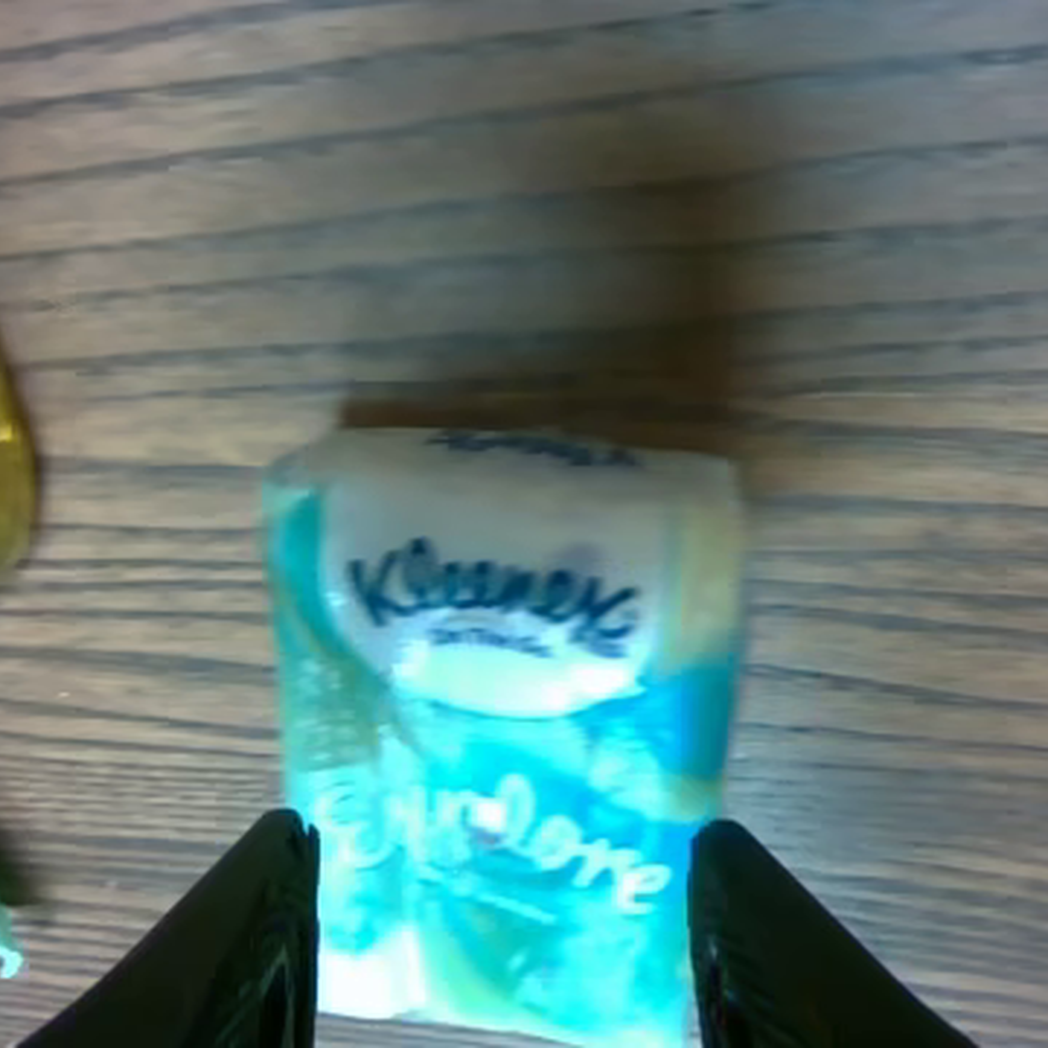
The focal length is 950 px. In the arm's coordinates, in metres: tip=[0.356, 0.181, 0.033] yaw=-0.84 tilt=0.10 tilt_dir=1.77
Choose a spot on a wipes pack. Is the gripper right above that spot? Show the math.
Wipes pack: at (505, 566)
Where the gripper would land: (535, 829)
Error right in the image ≈ -0.004 m
Error up in the image ≈ 0.027 m
Image right, in the arm's axes = (cos(yaw), sin(yaw)) = (cos(-0.84), sin(-0.84)) = (0.667, -0.745)
Image up, in the arm's axes = (-sin(yaw), cos(yaw)) = (0.745, 0.667)
Move = error right × image right + error up × image up = -0.004 × (0.667, -0.745) + 0.027 × (0.745, 0.667) = (0.017, 0.021) m
Target = tip + move = (0.356, 0.181) + (0.017, 0.021) = (0.373, 0.202) m
Distance to move = √(0.017² + 0.021²) = 0.027 m
Lined up (within 0.02 m)? 0.027 ≥ 0.02, so no
